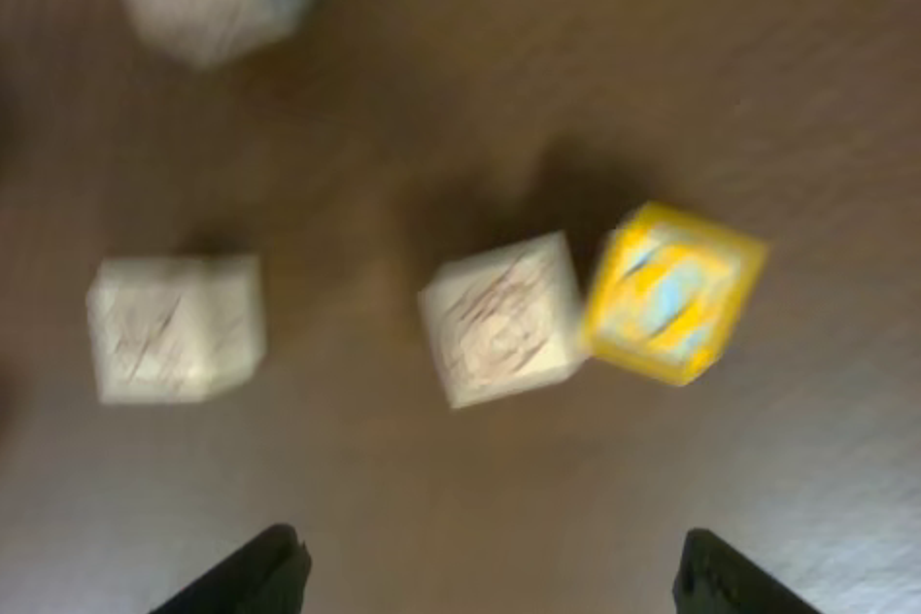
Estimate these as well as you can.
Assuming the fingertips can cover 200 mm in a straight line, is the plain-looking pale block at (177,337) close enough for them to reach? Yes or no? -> yes
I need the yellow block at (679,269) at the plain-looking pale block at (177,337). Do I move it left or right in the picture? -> left
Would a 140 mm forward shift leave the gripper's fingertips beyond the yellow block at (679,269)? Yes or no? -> yes
